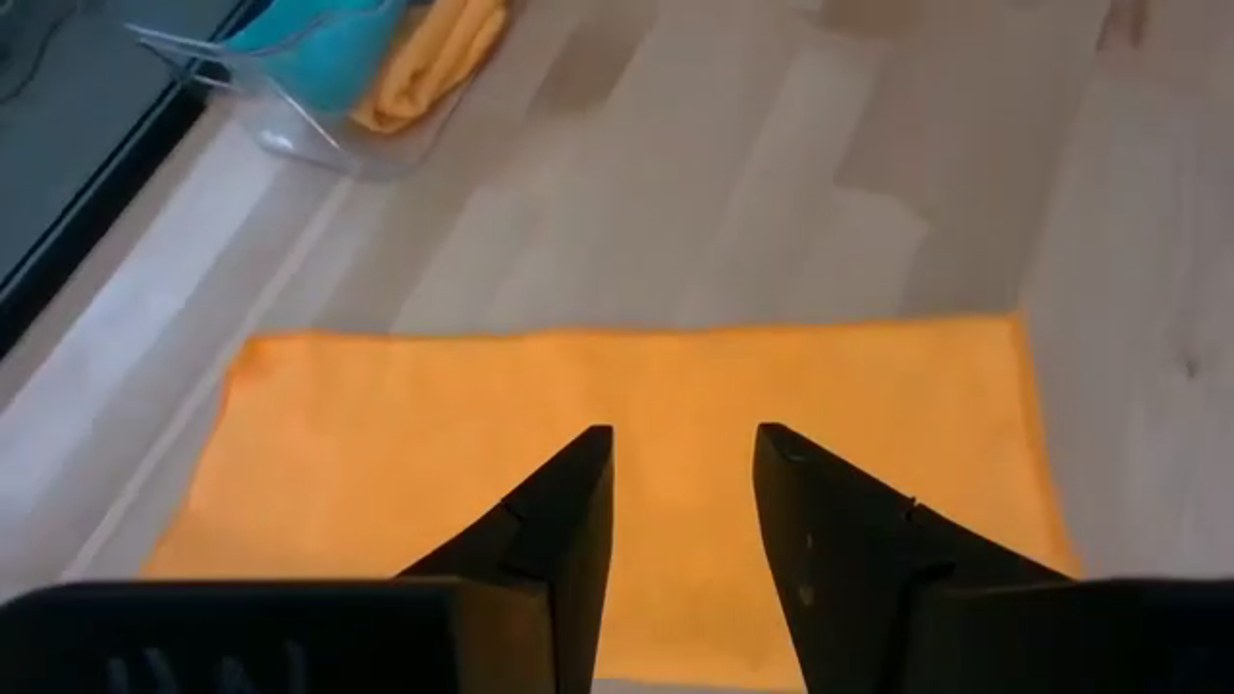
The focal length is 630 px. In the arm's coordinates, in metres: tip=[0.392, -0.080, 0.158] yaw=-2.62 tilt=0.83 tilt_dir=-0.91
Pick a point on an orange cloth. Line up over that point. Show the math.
Orange cloth: at (382, 432)
Spot straight below the gripper: (710, 575)
Gap right in the image: about -0.157 m
Gap up in the image: about 0.072 m
Image right, in the arm's axes = (cos(yaw), sin(yaw)) = (cos(-2.62), sin(-2.62)) = (-0.867, -0.498)
Image up, in the arm's axes = (-sin(yaw), cos(yaw)) = (0.498, -0.867)
Move = gap right * image right + gap up * image up = -0.157 * (-0.867, -0.498) + 0.072 * (0.498, -0.867) = (0.172, 0.016) m
Goal = tip + move = (0.392, -0.080) + (0.172, 0.016) = (0.564, -0.064) m
Length of the move = sqrt(0.172^2 + 0.016^2) = 0.173 m
Lined up before moving (within 0.02 m)? 0.173 >= 0.02, so no
